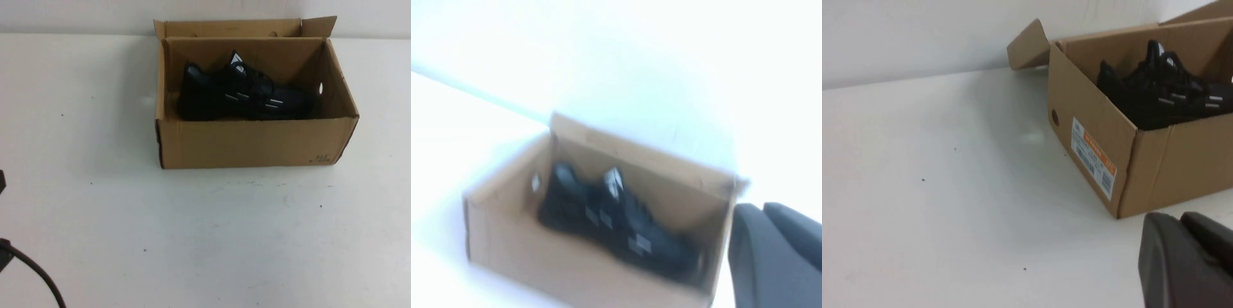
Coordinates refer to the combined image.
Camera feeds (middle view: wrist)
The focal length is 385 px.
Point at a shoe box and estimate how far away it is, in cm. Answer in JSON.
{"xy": [521, 251], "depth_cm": 49.8}
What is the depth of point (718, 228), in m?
0.612
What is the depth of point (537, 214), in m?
0.646
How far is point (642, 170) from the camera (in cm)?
62.0
